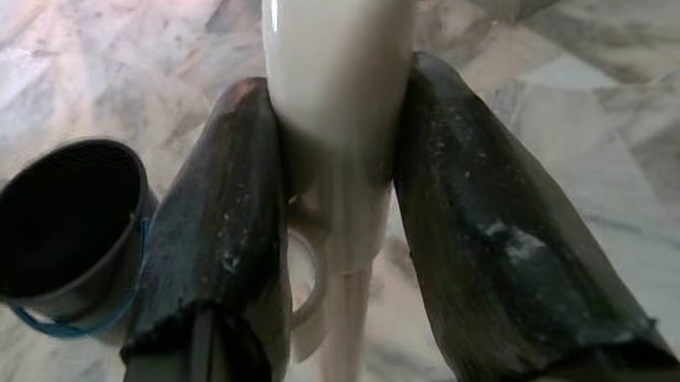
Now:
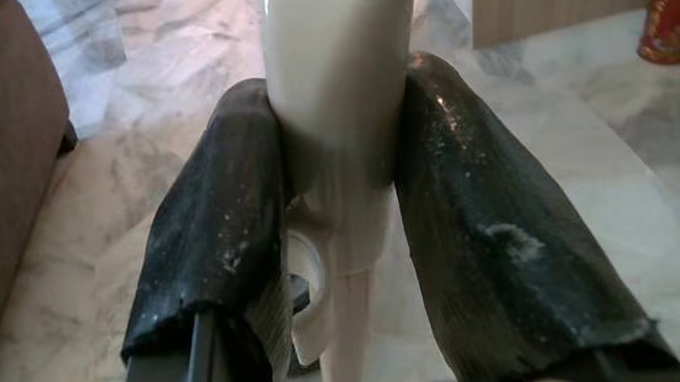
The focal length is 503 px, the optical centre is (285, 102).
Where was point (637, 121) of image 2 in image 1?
hidden
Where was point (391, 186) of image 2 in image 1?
on the gripper
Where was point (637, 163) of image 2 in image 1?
hidden
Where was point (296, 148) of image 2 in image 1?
on the gripper
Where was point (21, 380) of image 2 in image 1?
out of view
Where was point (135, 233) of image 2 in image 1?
out of view
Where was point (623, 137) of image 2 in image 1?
hidden
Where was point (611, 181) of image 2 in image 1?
hidden
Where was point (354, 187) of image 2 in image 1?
on the gripper
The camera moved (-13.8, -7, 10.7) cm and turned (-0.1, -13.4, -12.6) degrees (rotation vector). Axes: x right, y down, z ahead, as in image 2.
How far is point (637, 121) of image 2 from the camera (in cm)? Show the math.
Same point in image 1: hidden, so can't triangulate
Estimated depth ≈ 100.2 cm
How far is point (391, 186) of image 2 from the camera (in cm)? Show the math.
Same point in image 1: it moves with the camera, so can't triangulate
Estimated depth ≈ 8.8 cm
